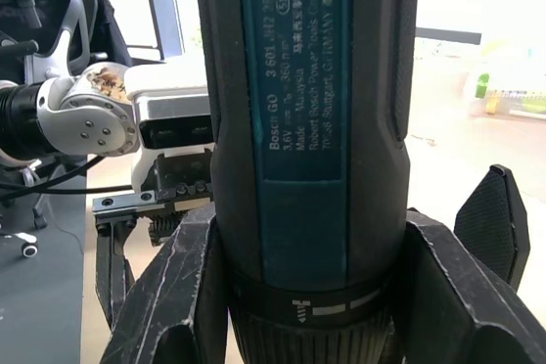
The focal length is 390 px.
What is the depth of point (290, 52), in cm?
5.8
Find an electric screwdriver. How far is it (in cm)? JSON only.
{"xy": [307, 18], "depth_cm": 5.7}
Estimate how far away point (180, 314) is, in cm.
5.7
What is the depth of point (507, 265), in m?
0.119
